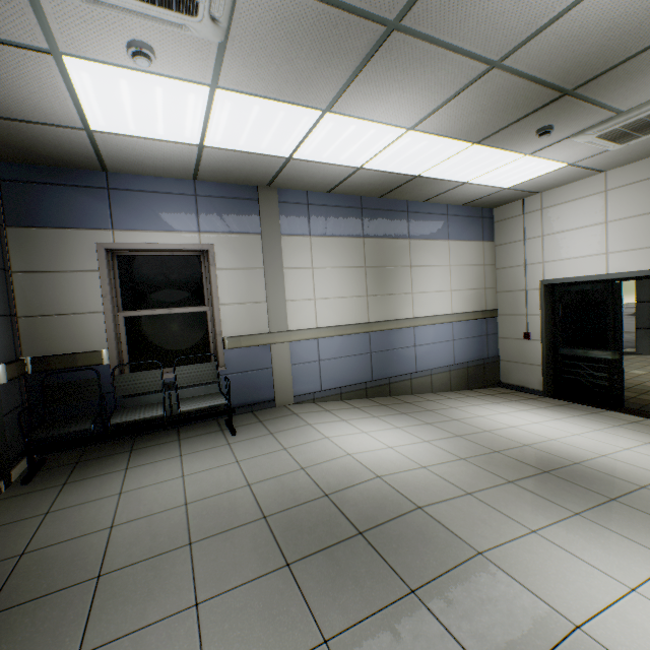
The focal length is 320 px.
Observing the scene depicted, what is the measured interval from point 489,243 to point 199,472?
6879 millimetres

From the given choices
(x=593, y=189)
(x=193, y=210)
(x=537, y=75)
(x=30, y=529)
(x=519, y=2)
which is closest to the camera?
(x=519, y=2)

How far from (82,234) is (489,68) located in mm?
4502

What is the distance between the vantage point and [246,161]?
3.94m

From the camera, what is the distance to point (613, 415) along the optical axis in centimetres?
509

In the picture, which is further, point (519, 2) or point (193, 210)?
point (193, 210)

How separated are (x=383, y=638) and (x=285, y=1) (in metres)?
3.37

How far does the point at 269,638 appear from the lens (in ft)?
4.88

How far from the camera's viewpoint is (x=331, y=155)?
12.9 feet

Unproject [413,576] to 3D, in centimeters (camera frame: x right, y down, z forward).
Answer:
(48, 136, 176)

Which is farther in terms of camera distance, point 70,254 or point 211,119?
point 70,254

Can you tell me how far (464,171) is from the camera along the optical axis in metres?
4.73

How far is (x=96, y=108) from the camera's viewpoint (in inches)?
108

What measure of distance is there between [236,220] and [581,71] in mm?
3975

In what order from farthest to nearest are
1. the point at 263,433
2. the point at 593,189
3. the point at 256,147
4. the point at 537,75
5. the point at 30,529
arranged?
the point at 593,189, the point at 263,433, the point at 256,147, the point at 537,75, the point at 30,529

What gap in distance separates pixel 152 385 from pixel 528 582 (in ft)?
13.1

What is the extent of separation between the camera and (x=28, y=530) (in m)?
2.39

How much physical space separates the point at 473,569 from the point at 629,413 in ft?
17.5

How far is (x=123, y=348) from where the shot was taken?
13.7 feet

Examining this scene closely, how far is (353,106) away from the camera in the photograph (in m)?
2.97

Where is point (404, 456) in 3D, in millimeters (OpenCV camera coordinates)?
(793, 1308, 3232)

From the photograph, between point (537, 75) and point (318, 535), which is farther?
point (537, 75)

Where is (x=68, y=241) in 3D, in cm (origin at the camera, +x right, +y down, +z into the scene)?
(-301, -98, 382)
